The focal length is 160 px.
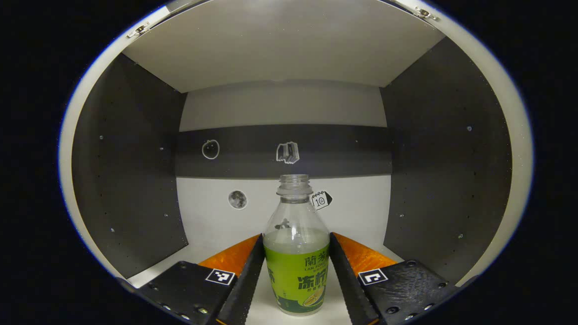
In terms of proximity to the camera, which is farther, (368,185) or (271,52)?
(368,185)

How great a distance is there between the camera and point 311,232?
0.362ft

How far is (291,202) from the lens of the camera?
0.12m

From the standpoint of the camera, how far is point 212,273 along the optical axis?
0.210ft

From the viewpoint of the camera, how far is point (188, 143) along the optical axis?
0.29 m

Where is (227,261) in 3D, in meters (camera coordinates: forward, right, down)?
(0.088, -0.046, 0.080)

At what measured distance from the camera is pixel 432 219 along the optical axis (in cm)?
15.2

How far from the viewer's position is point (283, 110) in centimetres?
29.2

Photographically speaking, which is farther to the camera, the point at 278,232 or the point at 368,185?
the point at 368,185

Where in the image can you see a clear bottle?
(296, 263)

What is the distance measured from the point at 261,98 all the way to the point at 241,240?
331 millimetres

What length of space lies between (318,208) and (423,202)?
0.19 metres

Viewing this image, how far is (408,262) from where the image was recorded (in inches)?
2.30

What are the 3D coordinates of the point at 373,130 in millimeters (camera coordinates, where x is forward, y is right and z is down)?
(289, 169, -76)

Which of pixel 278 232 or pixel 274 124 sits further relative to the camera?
pixel 274 124

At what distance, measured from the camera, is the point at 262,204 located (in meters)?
0.29

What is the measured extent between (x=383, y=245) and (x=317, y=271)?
292 millimetres

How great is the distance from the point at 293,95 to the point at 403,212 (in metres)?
0.34
